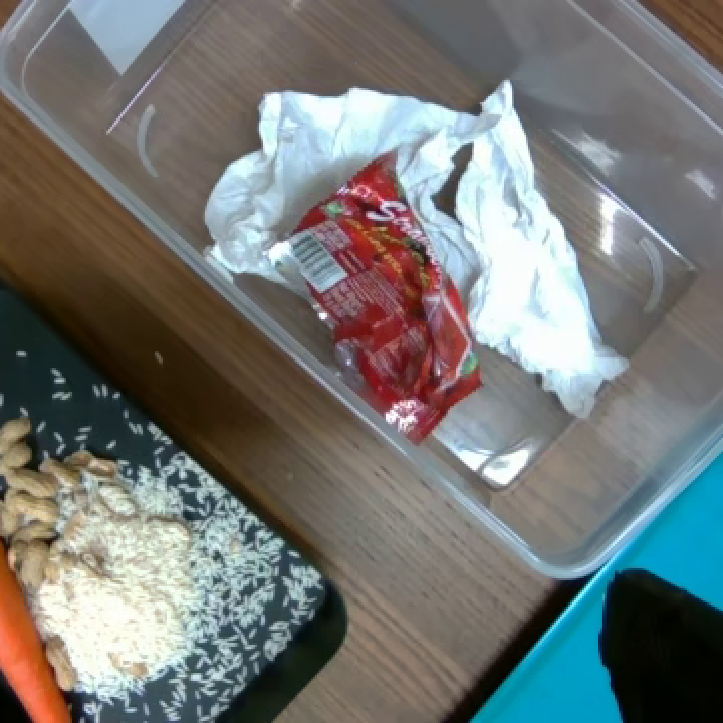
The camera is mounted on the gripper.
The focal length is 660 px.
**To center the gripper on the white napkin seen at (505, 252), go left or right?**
Going by the photo, right.

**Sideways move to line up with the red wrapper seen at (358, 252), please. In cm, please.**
For the red wrapper seen at (358, 252): 2.9 centimeters right.

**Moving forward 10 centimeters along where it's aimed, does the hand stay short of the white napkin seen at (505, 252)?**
yes

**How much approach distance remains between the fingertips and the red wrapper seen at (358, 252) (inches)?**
8.7 inches in the pointing direction.

